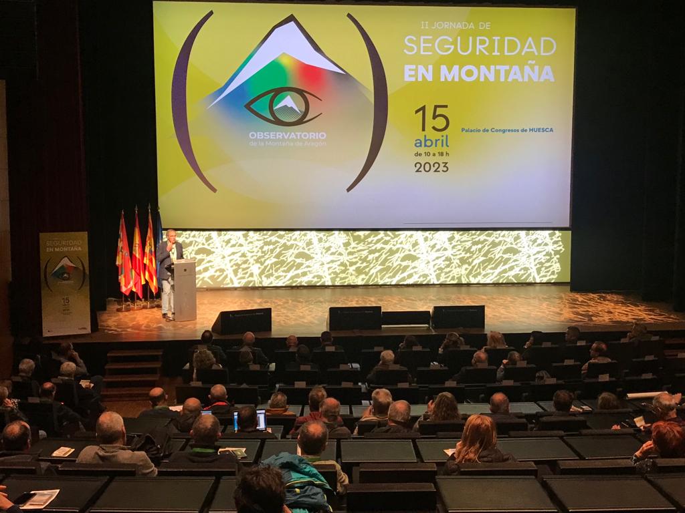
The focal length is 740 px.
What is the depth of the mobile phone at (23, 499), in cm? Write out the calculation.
Edge pixels: (14, 504), (31, 491)
Real size across the line of sight ~ 7.9 cm
Apparent size = sqrt((31 - 14)**2 + (504 - 491)**2) = 21 px
Depth = focal length * real size / apparent size = 740 * 7.9 / 21 = 278.4 cm
